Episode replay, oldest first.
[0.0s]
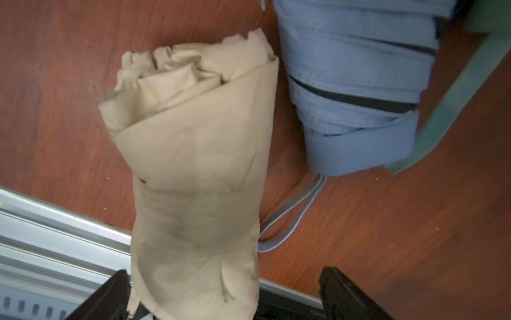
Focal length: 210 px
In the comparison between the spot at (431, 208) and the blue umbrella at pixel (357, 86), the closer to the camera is the blue umbrella at pixel (357, 86).
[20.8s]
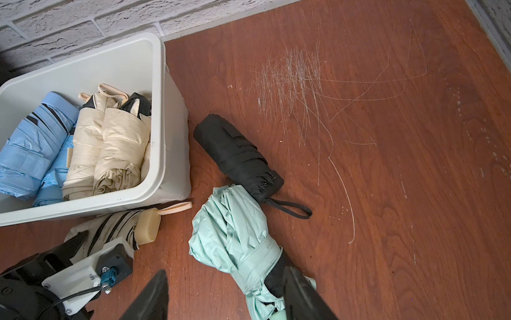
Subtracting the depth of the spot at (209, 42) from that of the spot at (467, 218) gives -0.14m.
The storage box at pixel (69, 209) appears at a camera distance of 0.20m.
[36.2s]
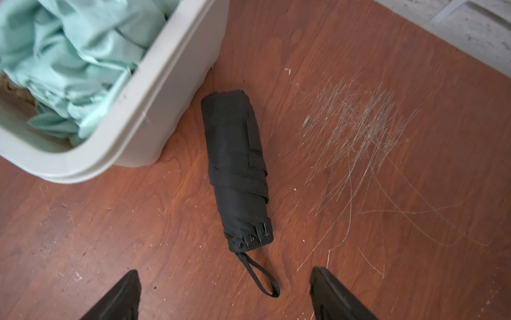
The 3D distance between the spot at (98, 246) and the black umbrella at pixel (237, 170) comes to 0.18m.
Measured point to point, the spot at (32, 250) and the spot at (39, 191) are 0.06m apart.
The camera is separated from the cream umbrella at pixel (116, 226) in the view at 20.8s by 0.29m.
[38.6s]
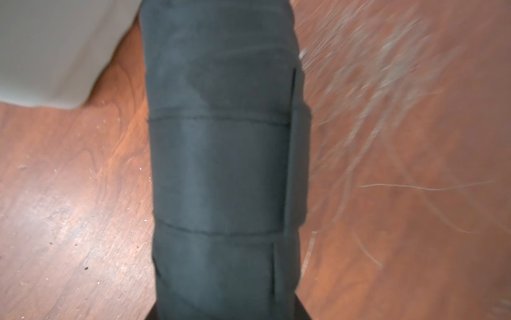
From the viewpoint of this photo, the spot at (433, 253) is 0.21m away.
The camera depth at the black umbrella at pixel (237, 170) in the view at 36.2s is 0.20m.
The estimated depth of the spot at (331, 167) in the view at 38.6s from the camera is 0.20m.
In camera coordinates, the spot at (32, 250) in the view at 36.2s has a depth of 0.20m.
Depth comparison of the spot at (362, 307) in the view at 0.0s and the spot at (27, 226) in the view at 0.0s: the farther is the spot at (27, 226) in the view at 0.0s.
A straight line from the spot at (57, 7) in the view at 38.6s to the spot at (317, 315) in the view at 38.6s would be 0.27m long.
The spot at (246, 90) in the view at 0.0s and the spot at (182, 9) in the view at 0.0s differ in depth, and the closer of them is the spot at (246, 90) in the view at 0.0s.
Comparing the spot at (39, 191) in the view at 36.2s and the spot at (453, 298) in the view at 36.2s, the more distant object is the spot at (453, 298) in the view at 36.2s.
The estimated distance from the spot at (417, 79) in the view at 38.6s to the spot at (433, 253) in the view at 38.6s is 0.15m.
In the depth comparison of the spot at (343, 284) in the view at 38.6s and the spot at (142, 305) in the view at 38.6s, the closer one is the spot at (142, 305) in the view at 38.6s.
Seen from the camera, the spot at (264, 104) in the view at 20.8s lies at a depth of 0.38m.
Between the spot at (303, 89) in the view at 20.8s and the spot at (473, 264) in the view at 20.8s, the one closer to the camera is the spot at (473, 264) in the view at 20.8s.
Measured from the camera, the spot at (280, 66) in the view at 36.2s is 0.28m away.
